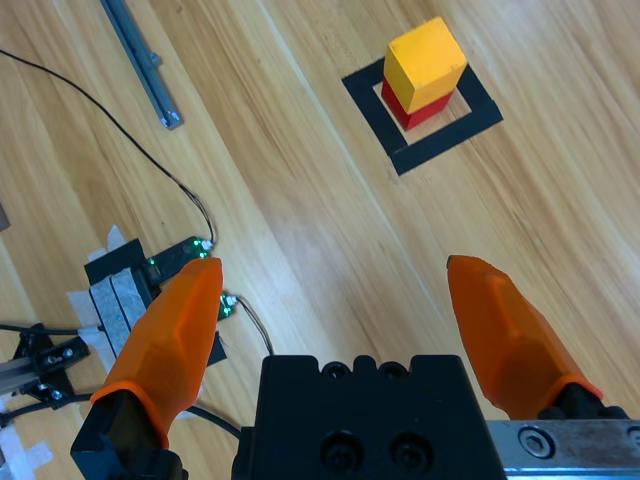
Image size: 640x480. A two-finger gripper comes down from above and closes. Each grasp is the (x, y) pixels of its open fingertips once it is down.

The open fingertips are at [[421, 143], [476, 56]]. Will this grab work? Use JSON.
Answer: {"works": false, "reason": "slips"}

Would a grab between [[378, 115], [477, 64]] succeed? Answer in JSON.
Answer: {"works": true}

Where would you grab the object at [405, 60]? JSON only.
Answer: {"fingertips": [[388, 30], [450, 123]]}

